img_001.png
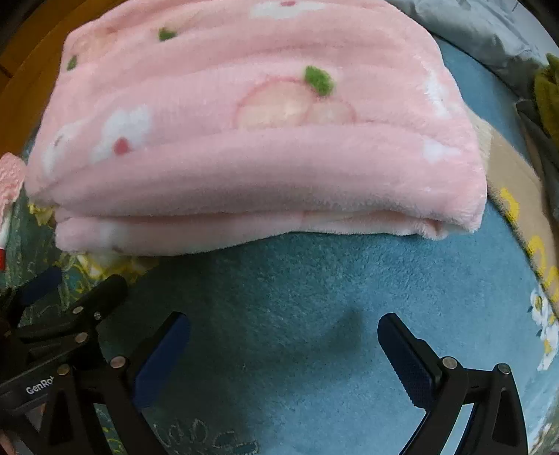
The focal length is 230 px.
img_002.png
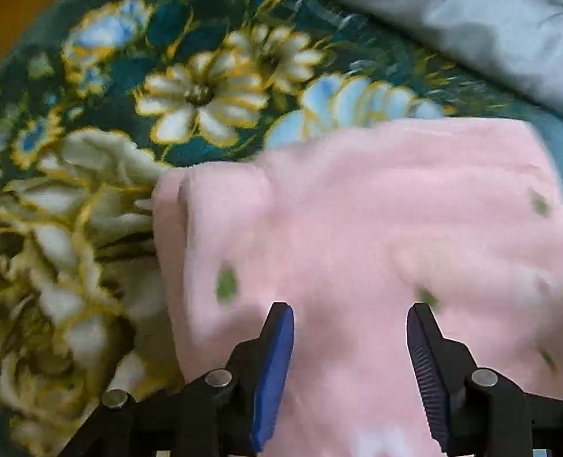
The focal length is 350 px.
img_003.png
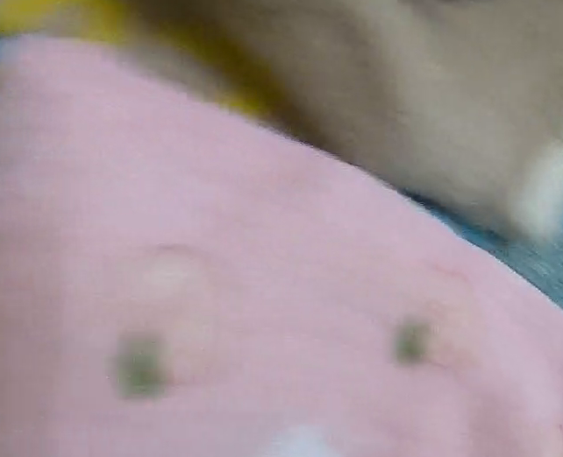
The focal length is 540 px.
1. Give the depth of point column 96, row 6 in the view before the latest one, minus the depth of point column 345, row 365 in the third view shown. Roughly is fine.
4 cm.
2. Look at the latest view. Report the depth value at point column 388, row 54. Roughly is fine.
19 cm.
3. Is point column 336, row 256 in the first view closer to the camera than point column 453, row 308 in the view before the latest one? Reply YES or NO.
YES.
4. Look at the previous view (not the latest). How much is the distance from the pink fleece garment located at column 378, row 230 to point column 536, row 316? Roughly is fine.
11 cm.
